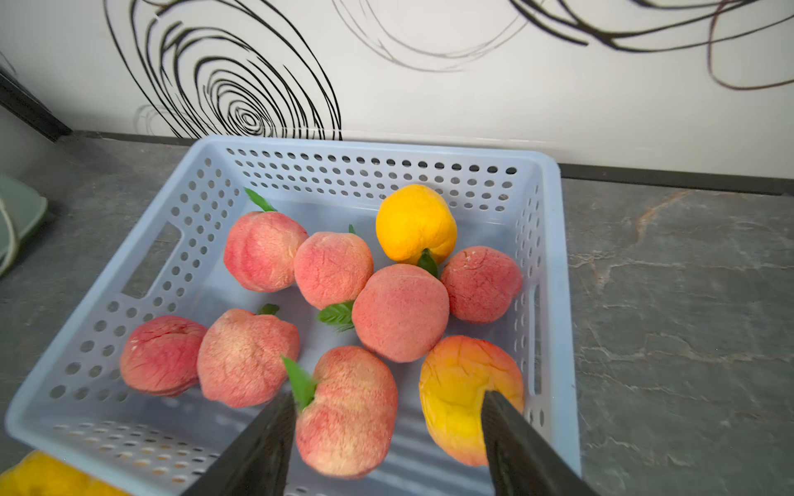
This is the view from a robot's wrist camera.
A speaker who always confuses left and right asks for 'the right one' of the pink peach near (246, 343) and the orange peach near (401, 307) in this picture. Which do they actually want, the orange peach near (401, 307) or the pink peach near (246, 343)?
the pink peach
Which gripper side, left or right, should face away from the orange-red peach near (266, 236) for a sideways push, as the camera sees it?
right
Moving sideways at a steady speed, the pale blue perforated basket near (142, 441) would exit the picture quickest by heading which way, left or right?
left
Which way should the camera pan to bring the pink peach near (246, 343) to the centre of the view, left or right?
left
